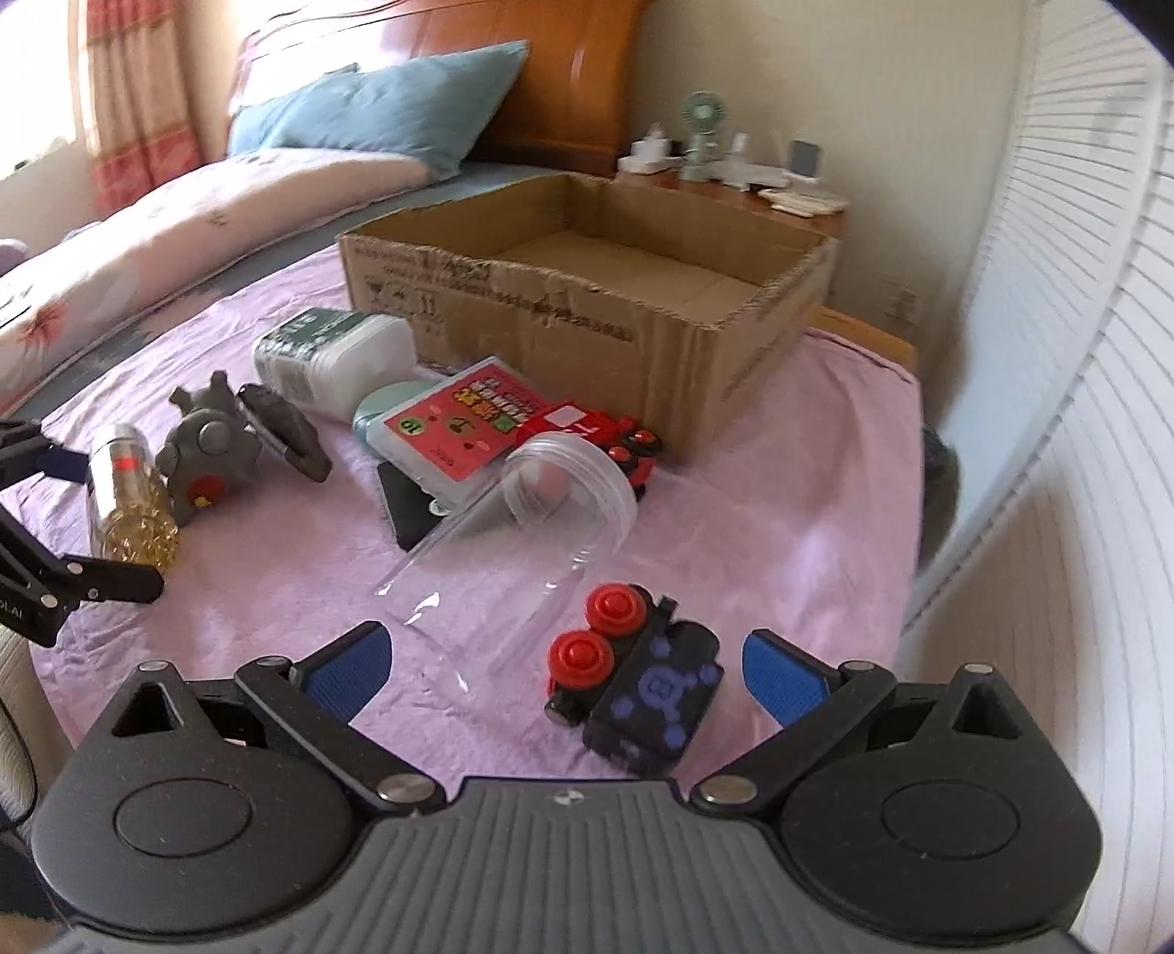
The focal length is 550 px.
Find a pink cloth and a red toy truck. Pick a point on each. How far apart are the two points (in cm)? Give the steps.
Pink cloth: at (797, 538), depth ≈ 22.5 cm
Red toy truck: at (629, 445), depth ≈ 22.3 cm
Difference in the image plane ≈ 8.4 cm
Depth difference = 22.5 − 22.3 = 0.2 cm
Straight-line distance = √(difference in the image plane² + depth difference²) = √(8.4² + 0.2²) = 8.4 cm
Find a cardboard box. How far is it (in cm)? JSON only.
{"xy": [698, 303], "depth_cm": 36.1}
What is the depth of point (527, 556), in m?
0.216
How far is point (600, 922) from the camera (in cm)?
3.8
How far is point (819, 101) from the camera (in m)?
0.861
